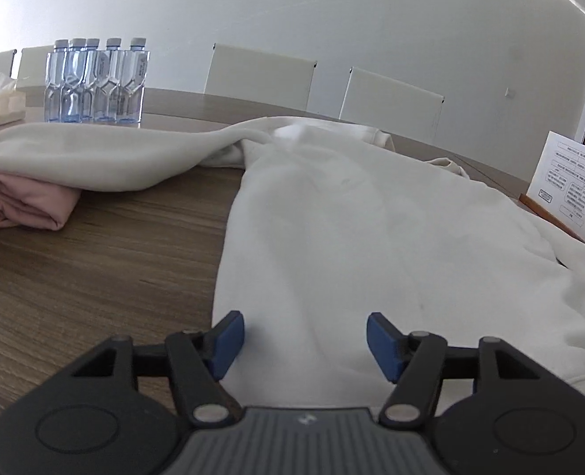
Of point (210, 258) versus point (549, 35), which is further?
point (549, 35)

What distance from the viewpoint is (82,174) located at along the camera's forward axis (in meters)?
0.23

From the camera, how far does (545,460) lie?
3.6 cm

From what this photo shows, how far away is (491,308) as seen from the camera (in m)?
0.22

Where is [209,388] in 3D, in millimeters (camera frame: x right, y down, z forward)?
(-19, 35, 69)

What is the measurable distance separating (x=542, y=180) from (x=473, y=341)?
73.1cm

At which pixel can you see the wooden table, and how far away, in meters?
[86,269], 0.185 meters

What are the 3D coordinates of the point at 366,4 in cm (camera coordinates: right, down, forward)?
(50.5, -165.9, 187.5)

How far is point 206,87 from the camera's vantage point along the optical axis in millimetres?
1110

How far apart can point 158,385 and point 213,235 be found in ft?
0.47

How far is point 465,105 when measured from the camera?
218.6 cm

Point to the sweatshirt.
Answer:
[351,224]

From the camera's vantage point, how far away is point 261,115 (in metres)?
0.84

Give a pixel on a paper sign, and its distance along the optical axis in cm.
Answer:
(577,185), 53.9 cm

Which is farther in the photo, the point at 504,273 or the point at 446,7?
the point at 446,7

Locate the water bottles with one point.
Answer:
[90, 83]

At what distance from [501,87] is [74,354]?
116.20 inches

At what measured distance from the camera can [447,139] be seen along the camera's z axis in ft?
7.62

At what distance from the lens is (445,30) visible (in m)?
1.92

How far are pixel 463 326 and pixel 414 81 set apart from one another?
240.6cm

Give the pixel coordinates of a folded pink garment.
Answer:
[20, 207]

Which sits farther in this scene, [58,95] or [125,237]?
[58,95]
